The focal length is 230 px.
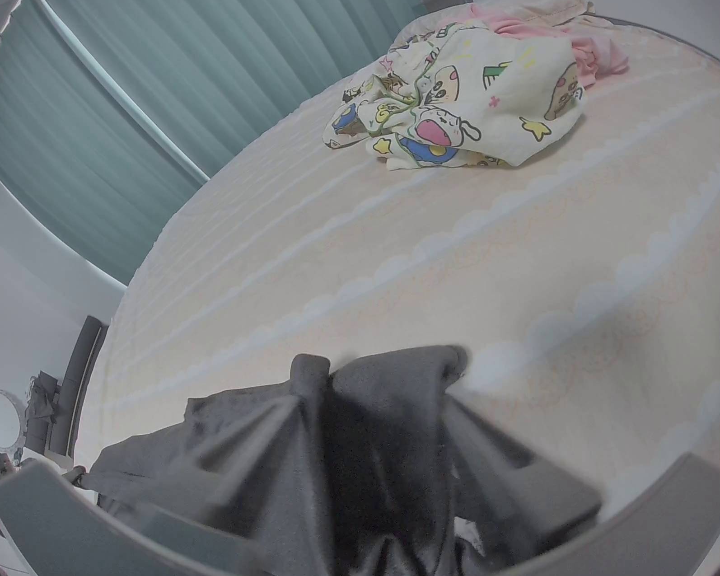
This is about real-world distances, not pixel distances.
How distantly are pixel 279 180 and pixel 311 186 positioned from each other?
0.405 ft

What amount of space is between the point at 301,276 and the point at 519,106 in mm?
206

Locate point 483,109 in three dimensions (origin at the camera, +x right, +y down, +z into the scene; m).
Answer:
(0.079, -0.113, 0.115)

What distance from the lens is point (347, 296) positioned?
6.15 inches

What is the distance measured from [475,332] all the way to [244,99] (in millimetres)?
1582

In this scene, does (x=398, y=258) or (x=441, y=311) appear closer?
(x=441, y=311)

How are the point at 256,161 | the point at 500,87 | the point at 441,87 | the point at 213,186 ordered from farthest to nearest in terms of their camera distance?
the point at 213,186, the point at 256,161, the point at 441,87, the point at 500,87

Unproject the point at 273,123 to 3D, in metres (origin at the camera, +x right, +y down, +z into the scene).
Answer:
(-0.517, -0.972, 1.155)

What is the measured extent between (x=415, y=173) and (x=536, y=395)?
185 millimetres

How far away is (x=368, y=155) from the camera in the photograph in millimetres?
250

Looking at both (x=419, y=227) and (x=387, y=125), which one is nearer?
(x=419, y=227)

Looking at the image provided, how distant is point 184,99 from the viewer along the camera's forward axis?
892 millimetres

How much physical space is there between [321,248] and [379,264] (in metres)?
0.065

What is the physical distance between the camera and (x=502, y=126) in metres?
0.119

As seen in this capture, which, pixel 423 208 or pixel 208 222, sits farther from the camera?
pixel 208 222

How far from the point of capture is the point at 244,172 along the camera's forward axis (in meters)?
0.575

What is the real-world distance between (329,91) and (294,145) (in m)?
0.547

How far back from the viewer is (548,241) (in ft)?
0.349

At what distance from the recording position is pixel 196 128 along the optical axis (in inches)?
41.06

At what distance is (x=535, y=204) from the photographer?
12.0cm

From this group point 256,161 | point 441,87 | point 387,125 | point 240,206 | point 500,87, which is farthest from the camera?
point 256,161

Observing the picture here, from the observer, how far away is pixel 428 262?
13.9cm

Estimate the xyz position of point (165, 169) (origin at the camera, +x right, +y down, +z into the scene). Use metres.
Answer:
(-1.293, -0.773, 1.149)
